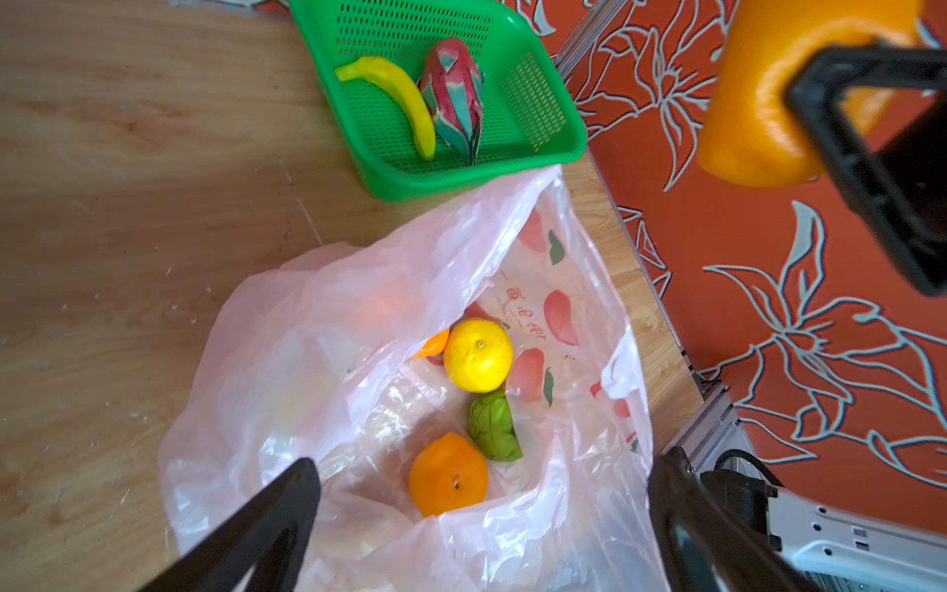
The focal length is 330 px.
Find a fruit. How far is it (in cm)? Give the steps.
Position in the image: (449, 477)
Edge pixels: (408, 484), (486, 461)
Size in the image = √((486 - 408)² + (484 - 461)²) = 81 px
Real size ≈ 7.6 cm
Depth = focal length × real size / size in the image = 330 × 7.6 / 81 = 31.0 cm
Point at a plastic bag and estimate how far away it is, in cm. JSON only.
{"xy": [570, 512], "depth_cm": 26.7}
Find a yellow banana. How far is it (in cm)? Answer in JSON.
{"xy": [370, 68], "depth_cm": 44.2}
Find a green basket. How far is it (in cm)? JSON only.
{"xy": [534, 130], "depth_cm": 56.4}
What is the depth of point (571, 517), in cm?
26.6
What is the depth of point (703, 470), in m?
0.559
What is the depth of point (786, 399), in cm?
59.0
